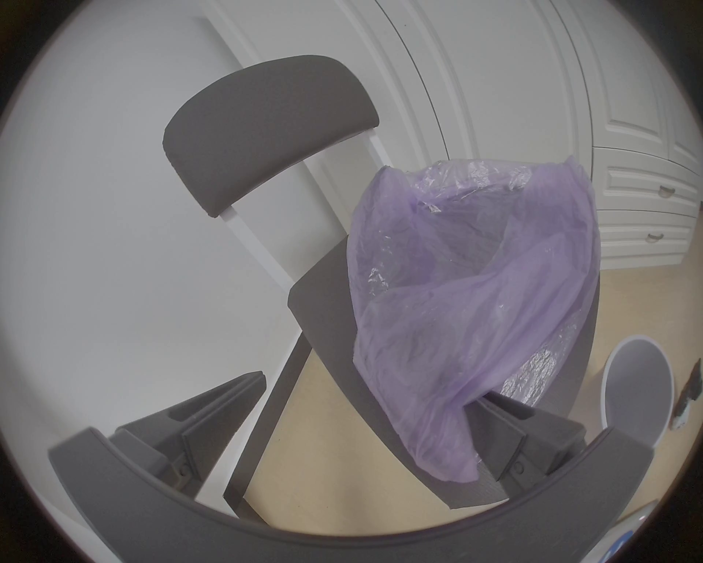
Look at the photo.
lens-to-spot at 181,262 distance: 0.416 m
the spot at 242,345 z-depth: 0.552 m
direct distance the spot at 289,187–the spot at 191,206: 0.392 m
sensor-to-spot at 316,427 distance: 0.534 m
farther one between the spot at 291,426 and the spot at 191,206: The spot at 291,426
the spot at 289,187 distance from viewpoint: 0.713 m
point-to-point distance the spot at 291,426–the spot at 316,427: 0.111 m
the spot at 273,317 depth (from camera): 0.660 m
